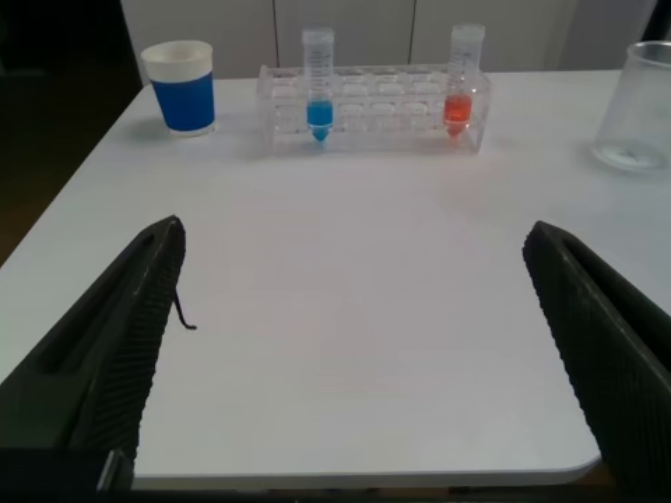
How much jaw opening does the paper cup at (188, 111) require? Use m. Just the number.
0.063
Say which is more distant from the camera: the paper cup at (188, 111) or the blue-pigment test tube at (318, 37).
paper cup
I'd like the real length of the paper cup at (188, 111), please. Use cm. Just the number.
10.7
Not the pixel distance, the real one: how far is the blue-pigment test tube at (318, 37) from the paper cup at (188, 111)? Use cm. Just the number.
17.3
